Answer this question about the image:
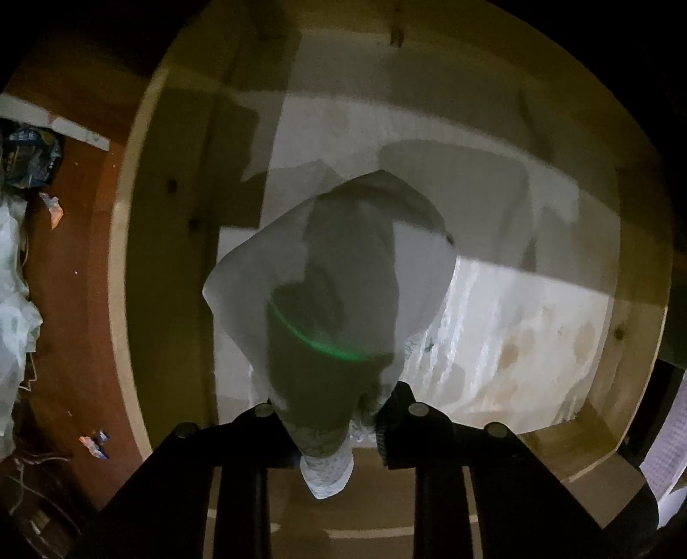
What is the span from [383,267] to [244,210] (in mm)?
79

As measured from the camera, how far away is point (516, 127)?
0.377 ft

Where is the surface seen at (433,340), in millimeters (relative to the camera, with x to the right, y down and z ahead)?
(48, 25, 133)

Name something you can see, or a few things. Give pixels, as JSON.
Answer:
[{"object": "drawer", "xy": [618, 343]}]

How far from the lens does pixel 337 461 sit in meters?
0.082

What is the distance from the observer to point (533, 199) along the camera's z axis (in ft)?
0.405

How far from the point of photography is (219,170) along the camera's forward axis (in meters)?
0.111

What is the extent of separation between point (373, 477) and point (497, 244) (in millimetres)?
165

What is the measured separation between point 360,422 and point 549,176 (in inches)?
7.13

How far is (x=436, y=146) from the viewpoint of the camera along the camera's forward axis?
0.381 feet

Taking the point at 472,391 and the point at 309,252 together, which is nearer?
the point at 309,252

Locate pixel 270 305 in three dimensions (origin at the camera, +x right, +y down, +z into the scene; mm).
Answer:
(-19, 4, 68)

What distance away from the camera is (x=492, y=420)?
0.147m

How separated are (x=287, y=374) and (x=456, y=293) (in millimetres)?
98

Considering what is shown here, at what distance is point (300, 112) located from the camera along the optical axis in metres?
0.109

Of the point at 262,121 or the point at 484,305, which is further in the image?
the point at 484,305

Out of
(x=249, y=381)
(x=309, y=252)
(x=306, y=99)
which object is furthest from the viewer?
(x=249, y=381)

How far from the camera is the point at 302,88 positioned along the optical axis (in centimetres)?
10.7
